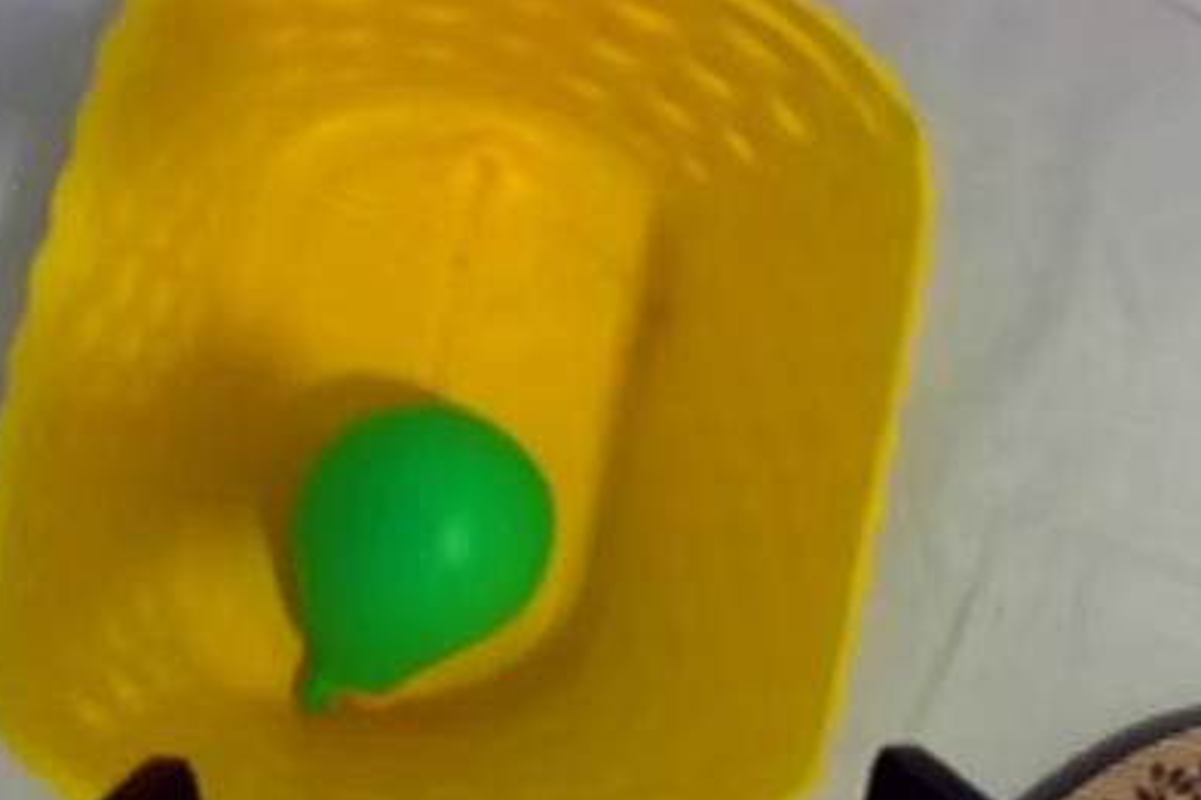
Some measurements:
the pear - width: 0.067 m.
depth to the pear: 0.292 m.
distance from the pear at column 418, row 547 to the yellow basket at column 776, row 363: 0.104 m.
